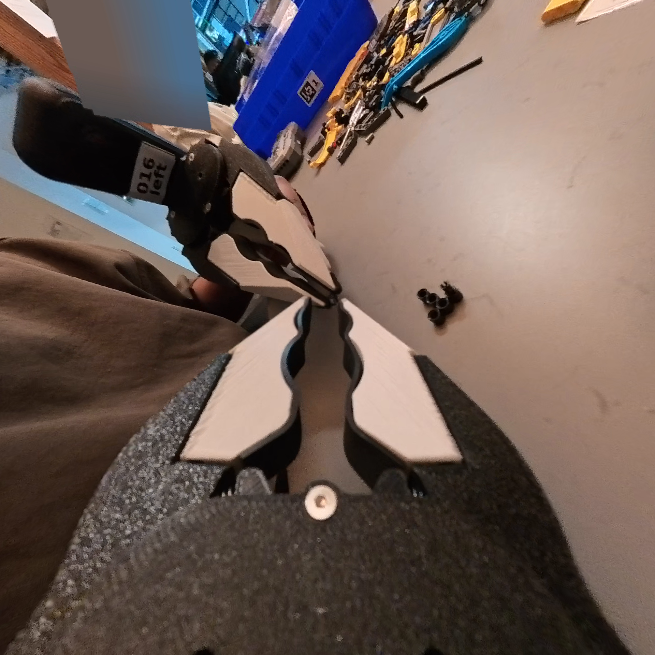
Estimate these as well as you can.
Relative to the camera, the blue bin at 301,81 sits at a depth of 46 cm.
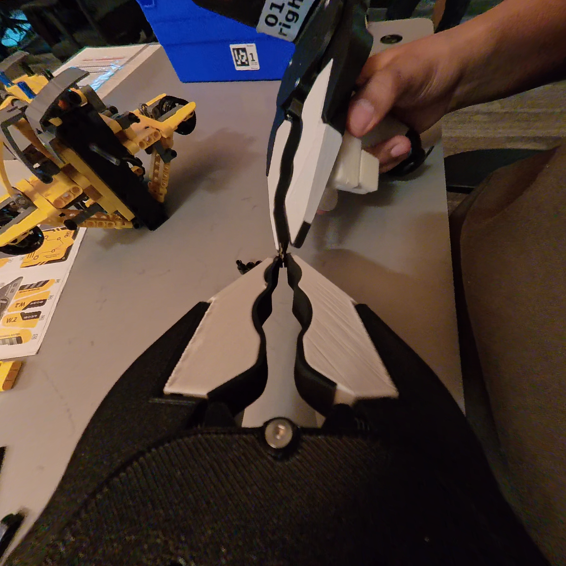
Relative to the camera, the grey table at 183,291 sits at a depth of 21 cm.
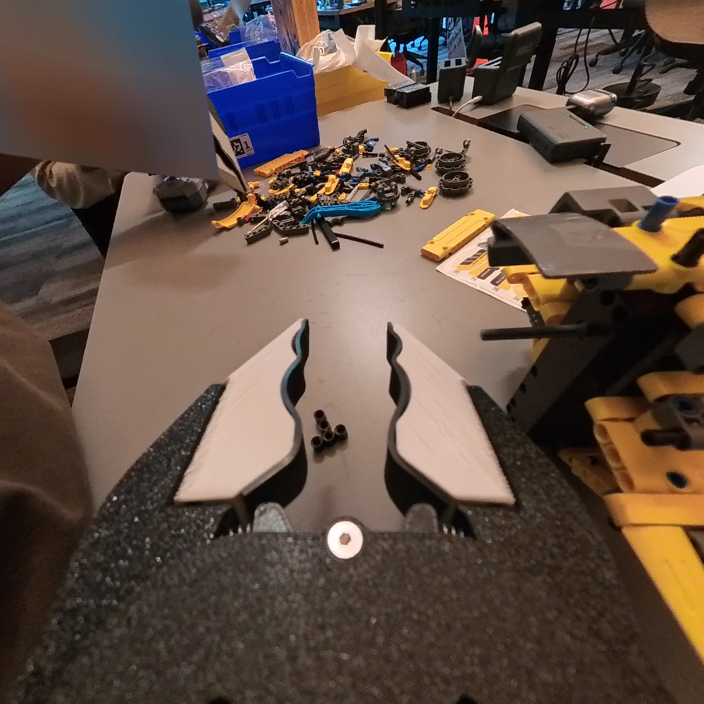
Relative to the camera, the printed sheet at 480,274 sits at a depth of 26 cm.
